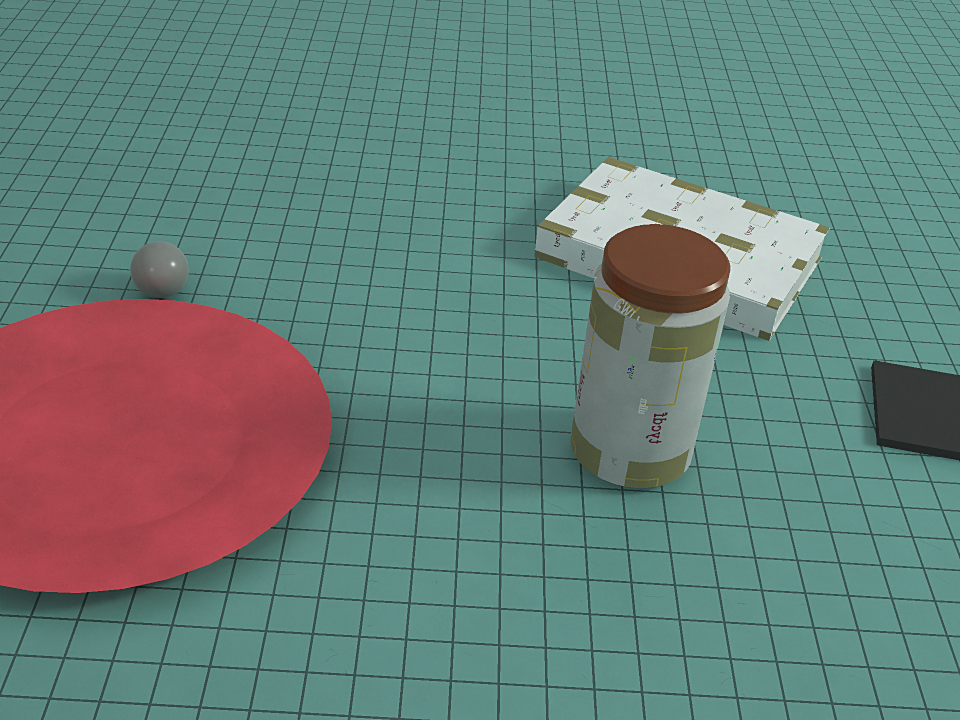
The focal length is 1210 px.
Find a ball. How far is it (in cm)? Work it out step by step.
Pixel: (159, 269)
Edge pixels: (139, 249), (179, 289)
Size in pixels = √((179 − 139)² + (289 − 249)²) = 57 px
True size ≈ 3.8 cm
Depth = focal length × true size ÷ size in pixels = 1210 × 3.8 ÷ 57 = 80.7 cm
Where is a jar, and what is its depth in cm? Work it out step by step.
Pixel: (649, 354)
Edge pixels: (615, 484), (676, 226)
Size in pixels = √((676 − 615)² + (484 − 226)²) = 265 px
True size ≈ 15.8 cm
Depth = focal length × true size ÷ size in pixels = 1210 × 15.8 ÷ 265 = 72.1 cm
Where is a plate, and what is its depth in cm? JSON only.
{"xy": [147, 441], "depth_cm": 73.7}
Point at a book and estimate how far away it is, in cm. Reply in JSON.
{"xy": [736, 225], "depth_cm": 93.2}
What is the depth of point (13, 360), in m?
0.778
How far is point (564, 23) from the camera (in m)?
1.285
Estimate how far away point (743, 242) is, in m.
0.914
